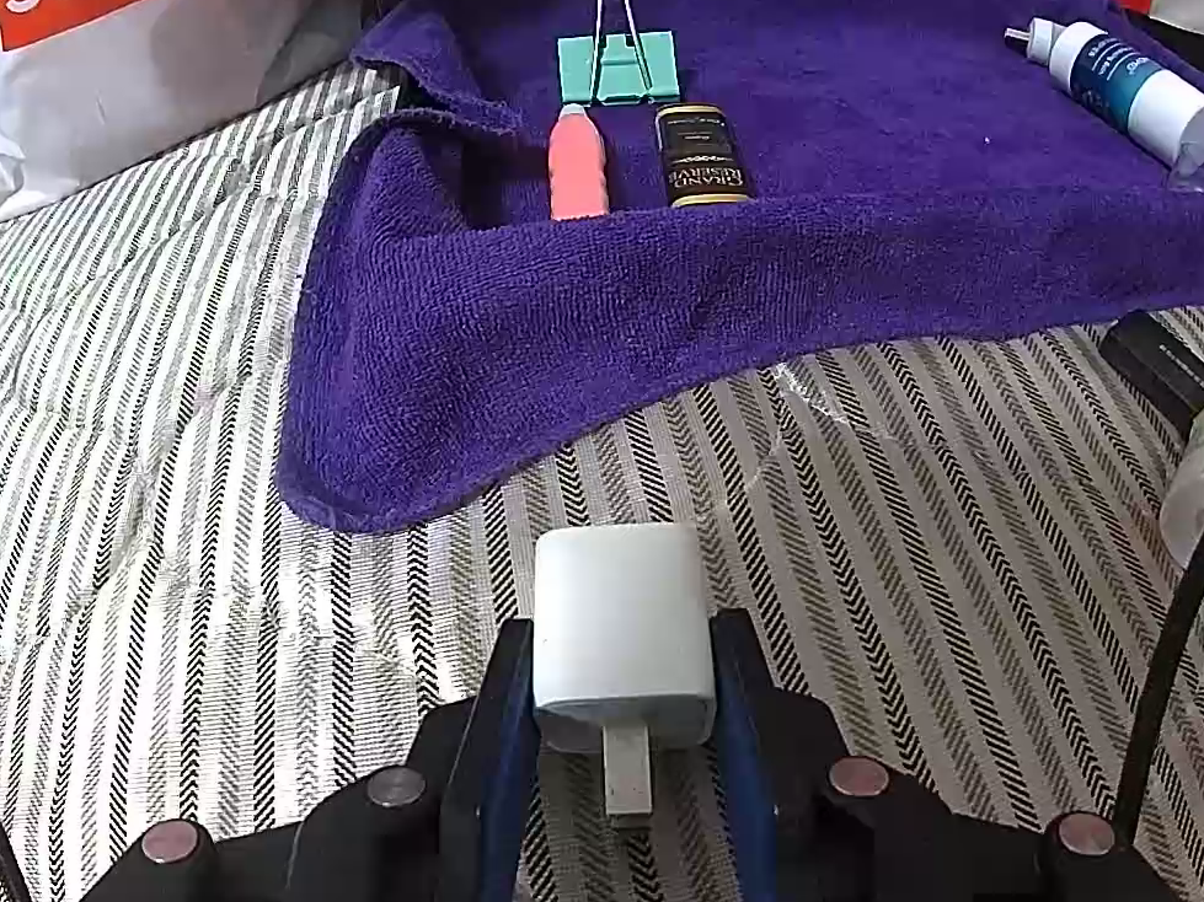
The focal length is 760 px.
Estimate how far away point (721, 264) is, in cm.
14.9
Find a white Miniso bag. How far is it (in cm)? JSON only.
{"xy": [74, 3], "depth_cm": 18.4}
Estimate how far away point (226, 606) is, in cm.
13.5
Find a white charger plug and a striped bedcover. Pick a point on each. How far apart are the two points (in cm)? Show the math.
White charger plug: pixel (621, 651), depth ≈ 10.2 cm
Striped bedcover: pixel (935, 519), depth ≈ 14.1 cm
Difference across the image ≈ 6.4 cm
Depth difference = 14.1 - 10.2 = 3.9 cm
Distance = √(difference across the image² + depth difference²) = √(6.4² + 3.9²) = 7.5 cm
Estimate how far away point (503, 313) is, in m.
0.143
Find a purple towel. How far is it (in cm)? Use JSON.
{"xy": [498, 298], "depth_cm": 14.1}
